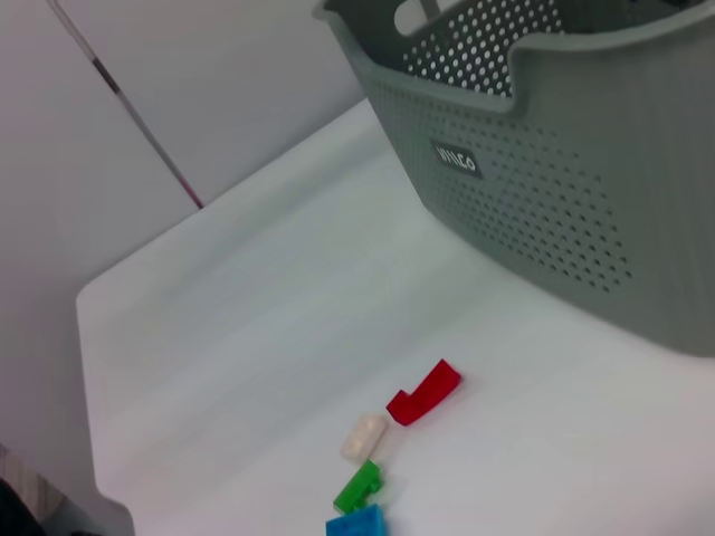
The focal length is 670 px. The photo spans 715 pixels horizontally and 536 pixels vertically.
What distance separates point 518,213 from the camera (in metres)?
0.409

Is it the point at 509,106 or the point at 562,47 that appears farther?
the point at 509,106

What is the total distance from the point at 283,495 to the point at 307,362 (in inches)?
4.58

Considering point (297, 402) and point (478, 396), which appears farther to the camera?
point (297, 402)

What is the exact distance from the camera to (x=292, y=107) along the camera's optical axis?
34.27 inches

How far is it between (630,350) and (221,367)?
0.328 m

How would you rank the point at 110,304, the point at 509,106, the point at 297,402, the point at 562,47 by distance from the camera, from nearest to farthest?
the point at 562,47 < the point at 509,106 < the point at 297,402 < the point at 110,304

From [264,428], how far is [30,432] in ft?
1.870

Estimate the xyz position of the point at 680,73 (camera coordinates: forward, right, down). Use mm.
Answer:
(255, 118, -74)

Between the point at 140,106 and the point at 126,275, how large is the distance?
0.198m

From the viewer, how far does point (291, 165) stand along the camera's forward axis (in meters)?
0.832

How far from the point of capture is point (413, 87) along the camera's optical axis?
1.345 ft

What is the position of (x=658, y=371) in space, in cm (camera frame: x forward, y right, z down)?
(37.4, 16.1, 5.5)

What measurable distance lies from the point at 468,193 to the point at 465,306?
0.083 meters

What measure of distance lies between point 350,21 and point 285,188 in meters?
0.279

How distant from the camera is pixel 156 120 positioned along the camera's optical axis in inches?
31.58

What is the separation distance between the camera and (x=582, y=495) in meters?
0.339

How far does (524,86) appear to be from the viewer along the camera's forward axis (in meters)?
0.310

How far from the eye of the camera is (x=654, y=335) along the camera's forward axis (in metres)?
0.381

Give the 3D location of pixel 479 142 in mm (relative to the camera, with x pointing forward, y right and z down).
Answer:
(392, 67, -75)

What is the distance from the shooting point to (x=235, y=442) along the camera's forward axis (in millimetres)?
489

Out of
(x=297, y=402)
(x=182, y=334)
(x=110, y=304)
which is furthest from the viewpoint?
(x=110, y=304)

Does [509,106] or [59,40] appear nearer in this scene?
[509,106]
